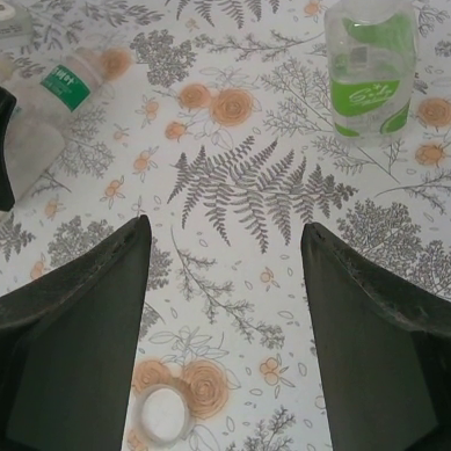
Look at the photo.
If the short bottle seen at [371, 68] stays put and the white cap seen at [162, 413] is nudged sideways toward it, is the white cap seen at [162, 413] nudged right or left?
right
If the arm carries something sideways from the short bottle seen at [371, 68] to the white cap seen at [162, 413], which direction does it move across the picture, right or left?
left
